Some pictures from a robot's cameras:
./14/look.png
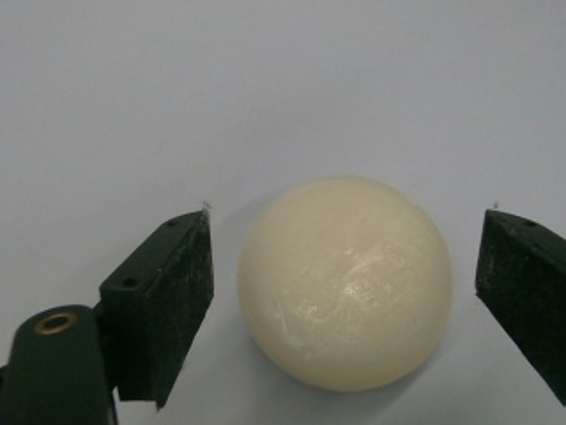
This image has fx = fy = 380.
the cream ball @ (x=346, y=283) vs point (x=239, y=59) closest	The cream ball @ (x=346, y=283)
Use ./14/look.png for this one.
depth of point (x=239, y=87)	19.7 cm
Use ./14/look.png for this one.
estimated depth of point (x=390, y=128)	17.7 cm
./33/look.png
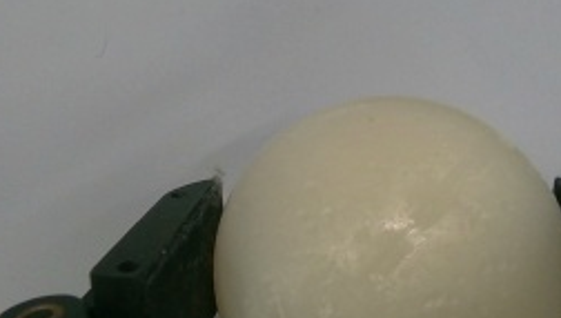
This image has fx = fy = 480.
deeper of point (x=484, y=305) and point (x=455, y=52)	Point (x=455, y=52)
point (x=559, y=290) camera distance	7.3 cm
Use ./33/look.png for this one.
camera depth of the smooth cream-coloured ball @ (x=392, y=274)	6.9 cm
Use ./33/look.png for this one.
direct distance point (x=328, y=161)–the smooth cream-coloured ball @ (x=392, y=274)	2.2 cm
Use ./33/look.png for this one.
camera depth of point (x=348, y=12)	15.0 cm
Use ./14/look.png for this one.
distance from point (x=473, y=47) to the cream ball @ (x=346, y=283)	17.2 cm
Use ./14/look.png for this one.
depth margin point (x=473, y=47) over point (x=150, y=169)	2.9 cm
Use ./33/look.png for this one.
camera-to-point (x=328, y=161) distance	8.0 cm
